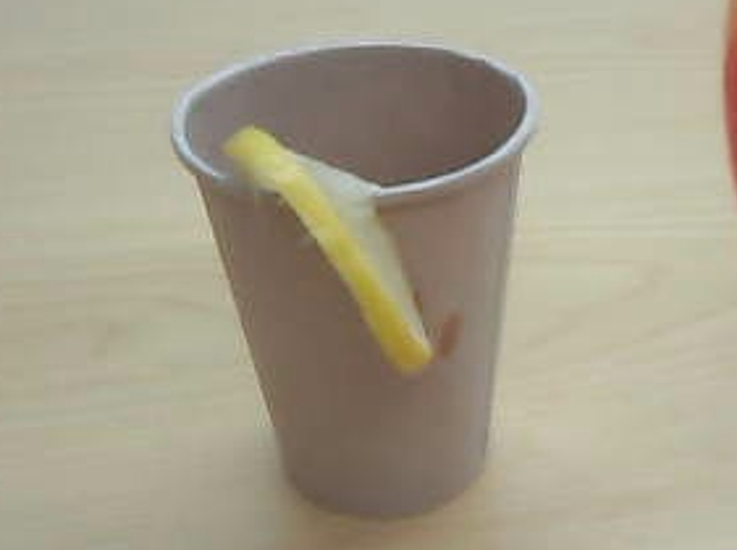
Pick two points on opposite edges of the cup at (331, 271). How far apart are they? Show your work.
Real size ≈ 10.7 cm
Edge pixels: (299, 490), (365, 44)
Apparent size = √((365 - 299)² + (490 - 44)²) = 451 px
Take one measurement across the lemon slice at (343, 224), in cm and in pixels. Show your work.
Real size ≈ 4.3 cm
Edge pixels: (272, 136), (422, 322)
Apparent size = √((422 - 272)² + (322 - 136)²) = 239 px
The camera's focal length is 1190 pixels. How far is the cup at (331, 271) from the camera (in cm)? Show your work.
Depth = focal length × real size / apparent size = 1190 × 10.7 / 451 = 28.2 cm
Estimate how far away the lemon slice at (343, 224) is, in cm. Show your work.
Depth = focal length × real size / apparent size = 1190 × 4.3 / 239 = 21.4 cm
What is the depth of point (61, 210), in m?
0.406
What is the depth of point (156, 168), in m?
0.430
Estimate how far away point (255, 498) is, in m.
0.293
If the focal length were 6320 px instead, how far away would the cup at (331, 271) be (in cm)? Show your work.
Depth = focal length × real size / apparent size = 6320 × 10.7 / 451 = 149.9 cm
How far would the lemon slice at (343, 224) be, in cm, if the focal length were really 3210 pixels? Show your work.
Depth = focal length × real size / apparent size = 3210 × 4.3 / 239 = 57.8 cm
